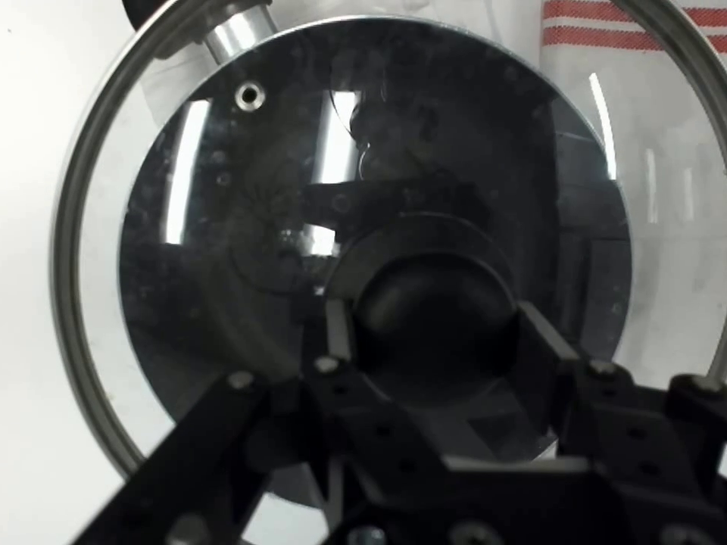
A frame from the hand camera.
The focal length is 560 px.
Point (167, 280) and point (79, 96): how much farther off is the second one (cm)?
Point (79, 96) is 15.6 centimeters farther back.

Depth order question: does point (44, 117) come after point (716, 107) going away from the camera? (yes/no)
Yes.

Looking at this photo, what's the depth of point (553, 115) (cm)?
Somewhere near 20.5 centimeters.

What distance is point (195, 56) from the camera at (cm)?
Its depth is about 20.5 centimeters.

depth from camera for point (297, 244)
(Unit: cm)
Roughly 20.2 centimeters from the viewpoint.

Distance between point (79, 96) and point (195, 56) please
(Unit: cm)
About 20.1 centimeters, straight-line.

